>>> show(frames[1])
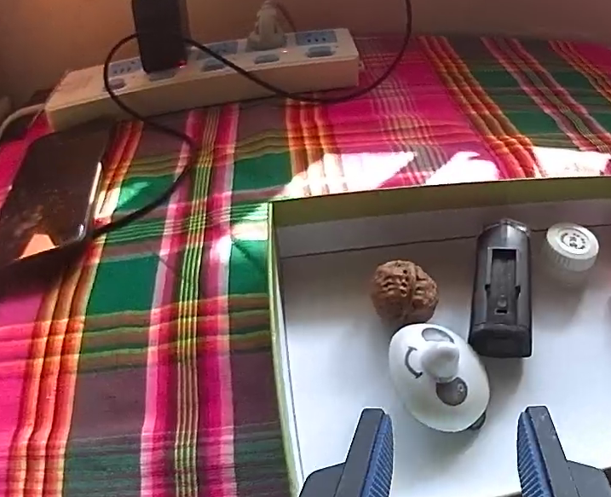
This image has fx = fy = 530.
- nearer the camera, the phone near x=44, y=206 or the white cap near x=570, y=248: white cap
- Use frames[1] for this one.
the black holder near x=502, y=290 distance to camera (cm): 20
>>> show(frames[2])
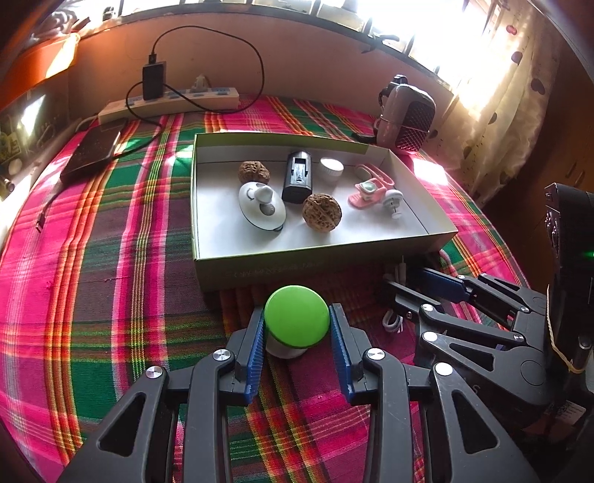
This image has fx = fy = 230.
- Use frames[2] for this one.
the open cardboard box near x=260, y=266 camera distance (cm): 13
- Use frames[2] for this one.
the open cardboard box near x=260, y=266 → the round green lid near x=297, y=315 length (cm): 4
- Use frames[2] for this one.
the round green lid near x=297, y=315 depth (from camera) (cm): 11
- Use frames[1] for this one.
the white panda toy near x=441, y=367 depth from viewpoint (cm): 18
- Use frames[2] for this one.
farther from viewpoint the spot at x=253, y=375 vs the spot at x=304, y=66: spot at x=304, y=66
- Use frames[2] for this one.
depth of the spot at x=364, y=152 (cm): 26
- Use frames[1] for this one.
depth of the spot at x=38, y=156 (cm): 35
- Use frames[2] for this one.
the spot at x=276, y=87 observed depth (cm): 42
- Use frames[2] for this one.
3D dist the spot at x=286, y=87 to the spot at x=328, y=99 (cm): 12
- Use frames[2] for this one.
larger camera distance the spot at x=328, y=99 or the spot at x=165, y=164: spot at x=328, y=99
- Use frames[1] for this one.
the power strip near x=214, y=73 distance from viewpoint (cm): 38
